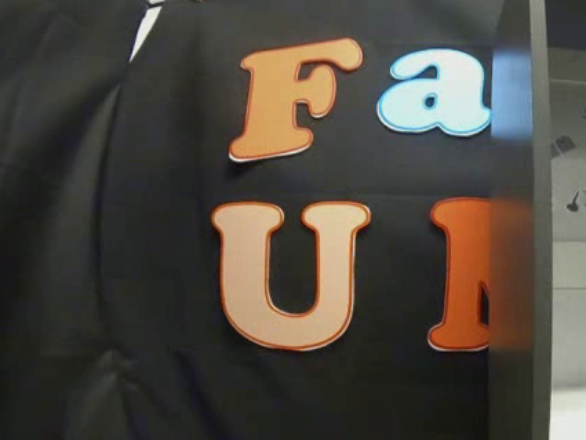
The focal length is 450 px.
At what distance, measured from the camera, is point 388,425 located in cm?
70.1

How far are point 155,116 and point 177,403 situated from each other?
701mm

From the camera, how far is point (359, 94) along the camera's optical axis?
2.835ft

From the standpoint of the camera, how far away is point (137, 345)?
35.20 inches

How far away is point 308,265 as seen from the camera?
2.648 feet

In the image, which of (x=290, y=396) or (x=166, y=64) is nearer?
(x=290, y=396)

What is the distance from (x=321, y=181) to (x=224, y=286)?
29.7 cm

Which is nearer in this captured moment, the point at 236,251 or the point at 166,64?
the point at 236,251

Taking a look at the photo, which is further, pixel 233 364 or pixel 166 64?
pixel 166 64

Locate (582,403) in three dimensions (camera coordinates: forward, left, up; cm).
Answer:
(39.8, -32.5, -25.5)

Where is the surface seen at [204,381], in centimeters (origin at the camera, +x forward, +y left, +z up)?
(85.8, 21.0, -35.5)

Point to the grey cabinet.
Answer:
(521, 301)

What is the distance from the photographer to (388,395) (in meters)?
0.709

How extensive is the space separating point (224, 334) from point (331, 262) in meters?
0.282

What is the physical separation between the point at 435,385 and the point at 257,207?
49.5 centimetres

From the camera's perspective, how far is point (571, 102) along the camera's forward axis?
0.570 meters

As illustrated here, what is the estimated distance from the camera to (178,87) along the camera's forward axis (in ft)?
3.336

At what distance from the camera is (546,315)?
11.10 inches
